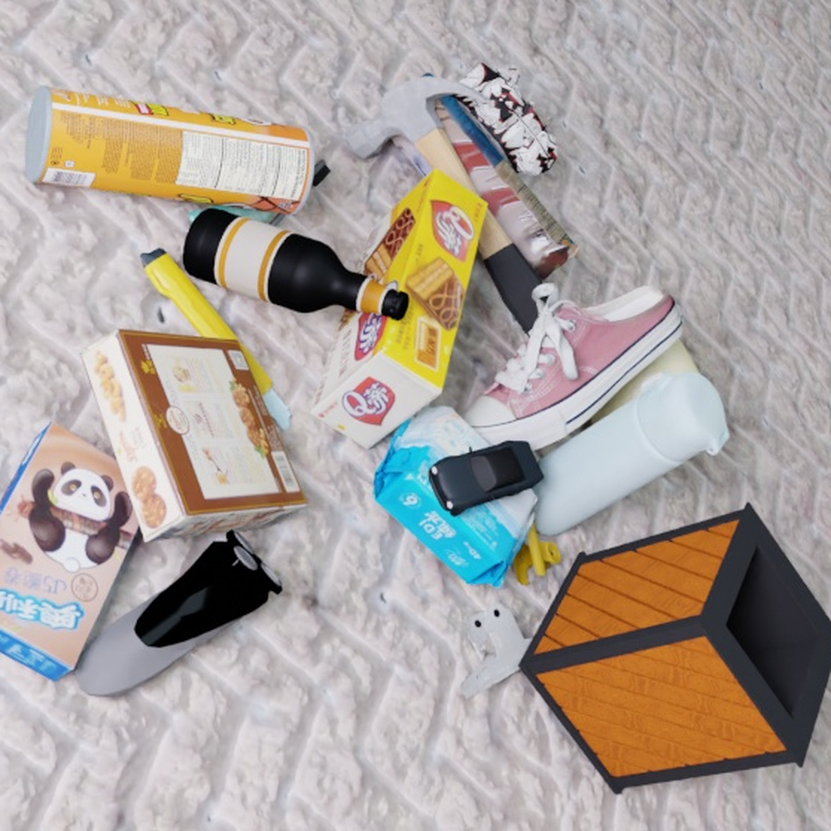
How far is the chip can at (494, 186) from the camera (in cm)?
133.0
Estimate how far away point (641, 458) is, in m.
1.111
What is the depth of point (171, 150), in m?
1.048
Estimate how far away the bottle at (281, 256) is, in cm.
107.4
